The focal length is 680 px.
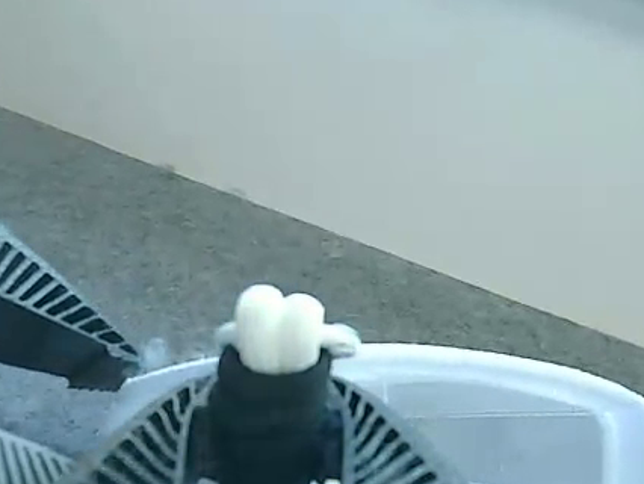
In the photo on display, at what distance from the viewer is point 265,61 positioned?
1.613ft

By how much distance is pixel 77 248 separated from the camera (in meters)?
0.444

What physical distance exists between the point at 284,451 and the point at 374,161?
0.405 m

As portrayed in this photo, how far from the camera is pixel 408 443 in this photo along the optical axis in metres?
0.103

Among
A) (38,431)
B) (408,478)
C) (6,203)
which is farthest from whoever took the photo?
(6,203)

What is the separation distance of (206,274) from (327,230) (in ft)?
0.405

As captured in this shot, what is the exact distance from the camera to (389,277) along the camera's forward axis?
509 mm

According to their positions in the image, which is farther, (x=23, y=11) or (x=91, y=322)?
(x=23, y=11)

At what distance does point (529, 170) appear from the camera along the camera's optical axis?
487mm

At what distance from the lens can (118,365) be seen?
0.163 meters

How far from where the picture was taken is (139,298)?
1.366 feet

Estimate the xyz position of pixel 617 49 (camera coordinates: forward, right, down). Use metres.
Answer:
(0.438, 0.186, -0.121)

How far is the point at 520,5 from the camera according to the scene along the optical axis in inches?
17.22

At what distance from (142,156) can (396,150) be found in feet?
0.693

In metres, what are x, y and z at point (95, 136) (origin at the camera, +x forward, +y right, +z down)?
(0.565, -0.187, -0.087)

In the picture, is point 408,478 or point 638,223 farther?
point 638,223

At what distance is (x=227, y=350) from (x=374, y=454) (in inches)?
1.28

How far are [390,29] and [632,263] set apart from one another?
24.6 centimetres

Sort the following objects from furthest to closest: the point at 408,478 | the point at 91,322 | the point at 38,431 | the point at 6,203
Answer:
1. the point at 6,203
2. the point at 38,431
3. the point at 91,322
4. the point at 408,478

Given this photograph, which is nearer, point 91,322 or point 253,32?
point 91,322

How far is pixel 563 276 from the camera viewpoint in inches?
20.45

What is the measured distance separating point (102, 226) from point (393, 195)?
0.212m

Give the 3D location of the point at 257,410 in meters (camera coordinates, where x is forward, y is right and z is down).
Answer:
(0.111, -0.011, 0.028)
